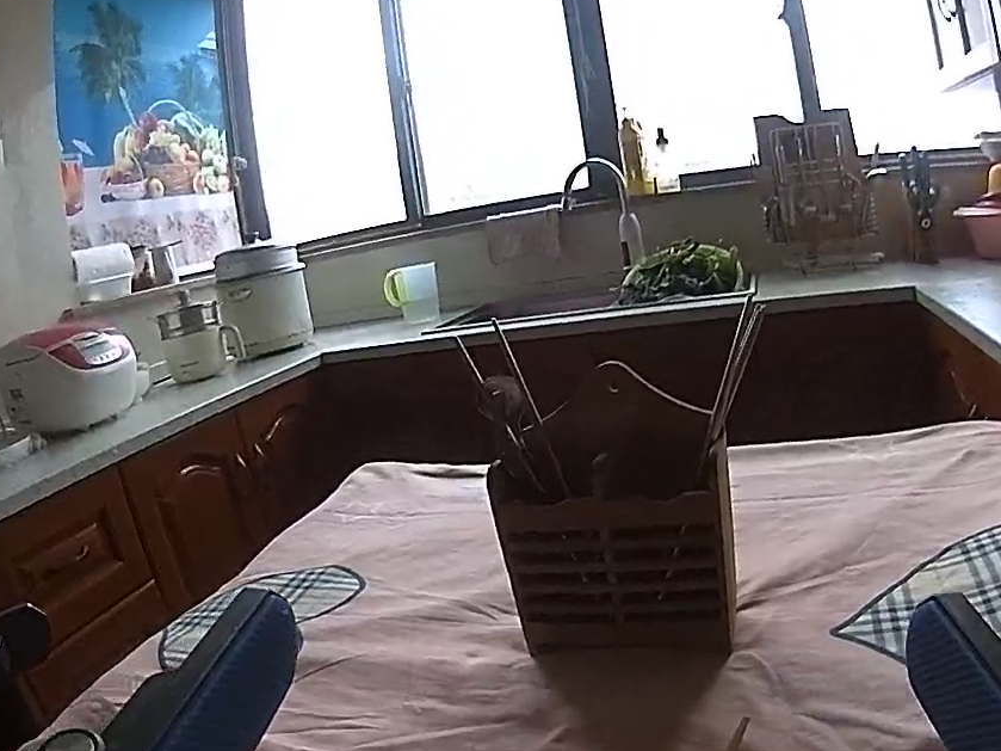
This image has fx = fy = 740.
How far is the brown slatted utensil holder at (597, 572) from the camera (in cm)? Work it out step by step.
Physical size: about 14.8 cm
Edges: (507, 570), (733, 544)
Apparent size = sqrt((733 - 507)^2 + (570 - 544)^2) = 227 px
Distance = focal length * physical size / apparent size = 740 * 14.8 / 227 = 48.2 cm
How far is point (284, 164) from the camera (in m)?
2.50
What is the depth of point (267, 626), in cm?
9.8
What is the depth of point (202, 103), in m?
2.24
